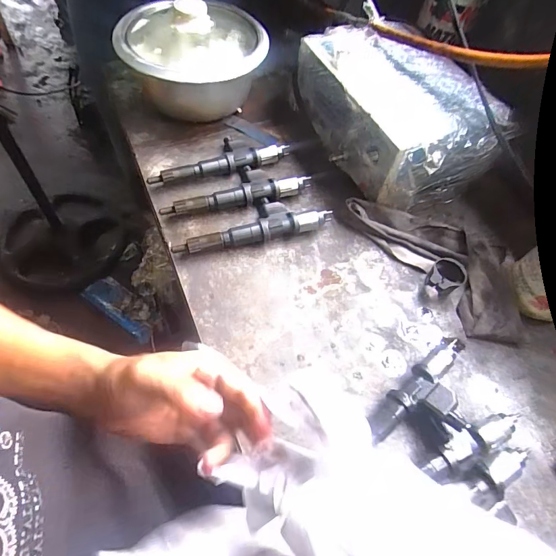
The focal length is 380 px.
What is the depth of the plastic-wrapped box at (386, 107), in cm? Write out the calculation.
Opposite edges: (307, 116), (487, 116)
Real size ≈ 26.7 cm
Size in pixels = 487 - 307 = 180 px
Depth = focal length × real size / size in pixels = 380 × 26.7 / 180 = 56.4 cm
